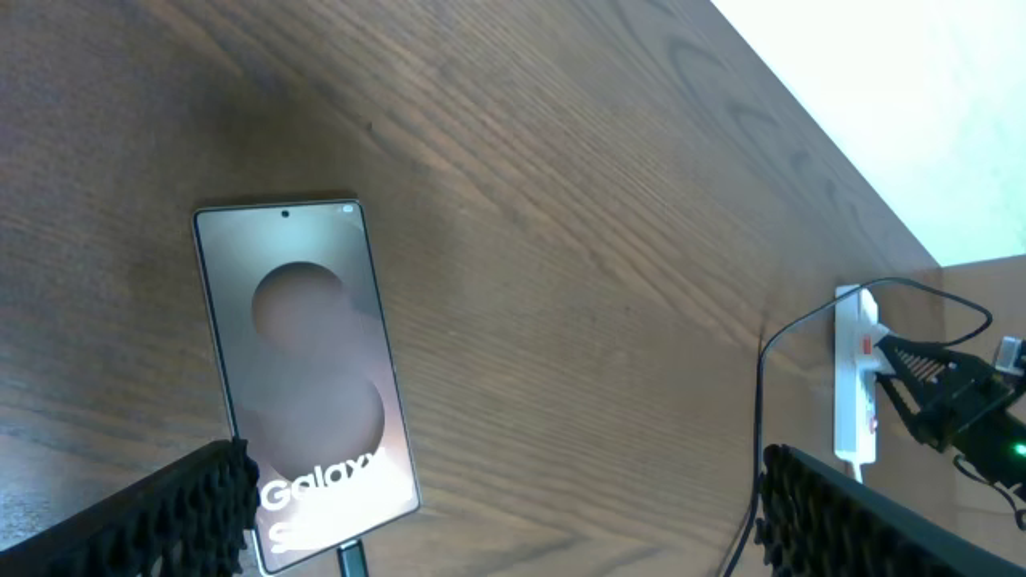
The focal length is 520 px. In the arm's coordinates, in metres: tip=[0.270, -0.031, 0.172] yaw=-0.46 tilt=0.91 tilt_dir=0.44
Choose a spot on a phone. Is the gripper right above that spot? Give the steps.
Phone: pixel (286, 266)
Where the gripper would land: (269, 428)
Gap right in the image ≈ -0.001 m
Gap up in the image ≈ 0.072 m
Image right, in the arm's axes = (cos(yaw), sin(yaw)) = (cos(-0.46), sin(-0.46)) = (0.896, -0.444)
Image up, in the arm's axes = (-sin(yaw), cos(yaw)) = (0.444, 0.896)
Move = gap right × image right + gap up × image up = -0.001 × (0.896, -0.444) + 0.072 × (0.444, 0.896) = (0.031, 0.065) m
Target = tip + move = (0.270, -0.031) + (0.031, 0.065) = (0.301, 0.034) m
Distance to move = √(0.031² + 0.065²) = 0.072 m
Lined up (within 0.02 m)? 0.072 ≥ 0.02, so no
